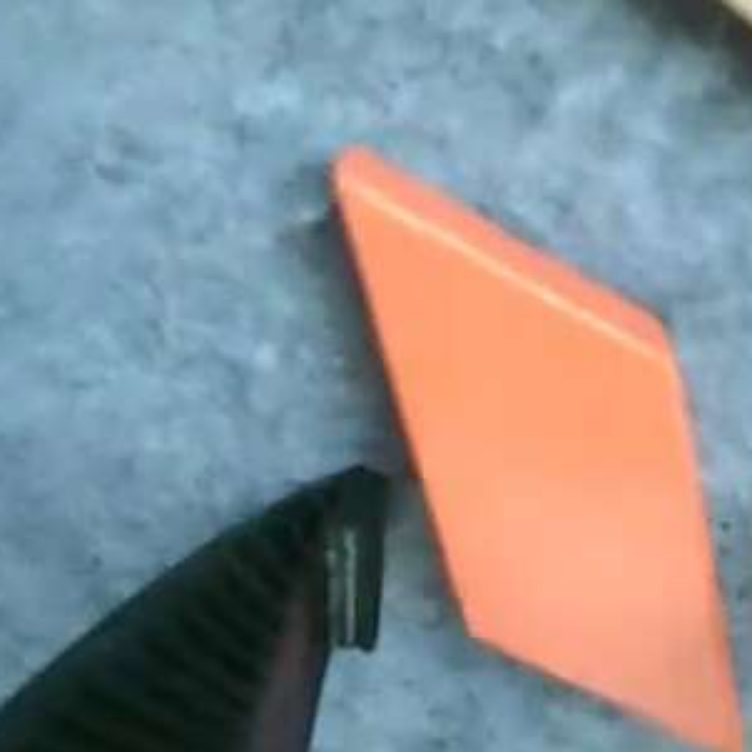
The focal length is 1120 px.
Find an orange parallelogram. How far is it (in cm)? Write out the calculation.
Pixel: (536, 389)
Edge pixels: (424, 487), (685, 411)
Size in the image = sqrt((685 - 424)^2 + (487 - 411)^2) = 272 px
Real size ≈ 2.5 cm
Distance from the camera = focal length * real size / size in the image = 1120 * 2.5 / 272 = 10.3 cm
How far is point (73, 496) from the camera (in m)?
0.114
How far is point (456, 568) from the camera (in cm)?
10.8
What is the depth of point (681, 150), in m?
0.099
